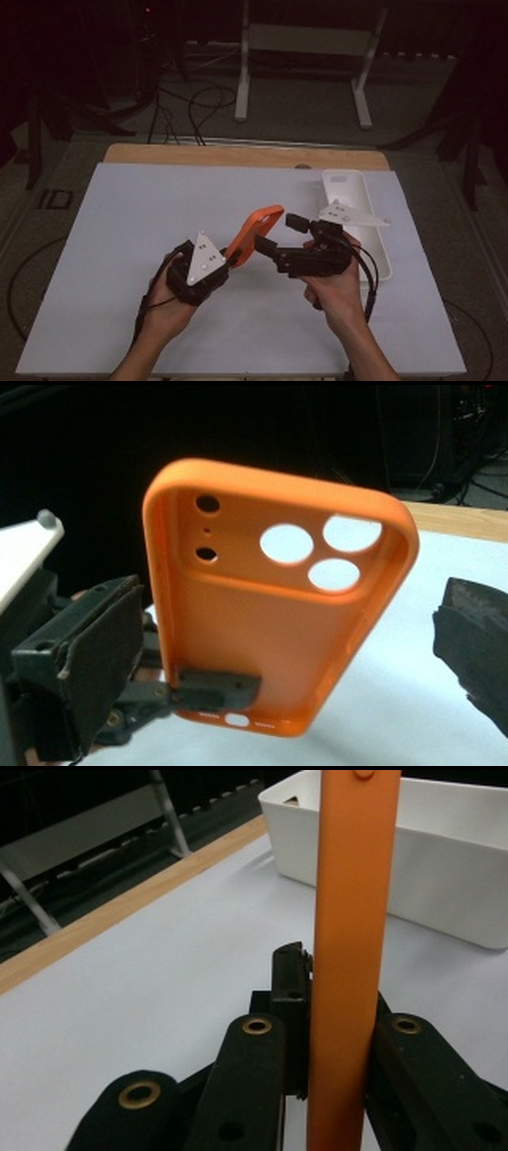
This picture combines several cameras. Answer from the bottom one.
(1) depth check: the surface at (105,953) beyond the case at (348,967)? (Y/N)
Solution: Y
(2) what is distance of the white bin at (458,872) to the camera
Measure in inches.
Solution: 9.7 in.
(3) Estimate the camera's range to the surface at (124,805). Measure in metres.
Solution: About 1.587 m.
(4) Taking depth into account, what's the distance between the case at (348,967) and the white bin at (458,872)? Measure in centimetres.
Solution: roughly 23.2 cm
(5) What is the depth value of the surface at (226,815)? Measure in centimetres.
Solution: It's about 219.0 cm away.
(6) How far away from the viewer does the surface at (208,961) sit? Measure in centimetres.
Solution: 33.6 cm or so.
